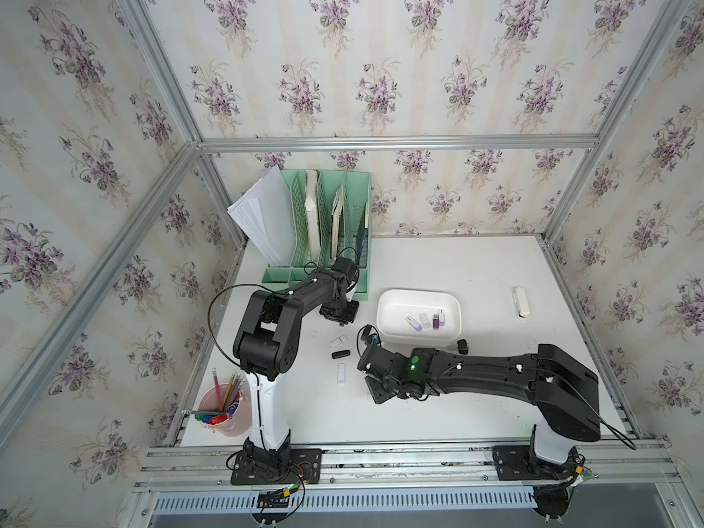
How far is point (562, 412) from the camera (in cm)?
42.4
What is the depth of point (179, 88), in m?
0.845
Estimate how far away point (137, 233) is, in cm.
70.2
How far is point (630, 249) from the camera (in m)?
0.889
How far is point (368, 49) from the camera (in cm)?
81.1
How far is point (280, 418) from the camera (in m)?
0.636
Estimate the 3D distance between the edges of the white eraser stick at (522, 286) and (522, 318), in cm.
11.1
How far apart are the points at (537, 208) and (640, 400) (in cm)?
67.5
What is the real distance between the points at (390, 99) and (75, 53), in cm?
67.0
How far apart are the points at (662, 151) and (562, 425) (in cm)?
74.4
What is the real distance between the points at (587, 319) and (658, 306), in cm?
27.2
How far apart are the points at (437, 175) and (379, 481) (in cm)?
90.1
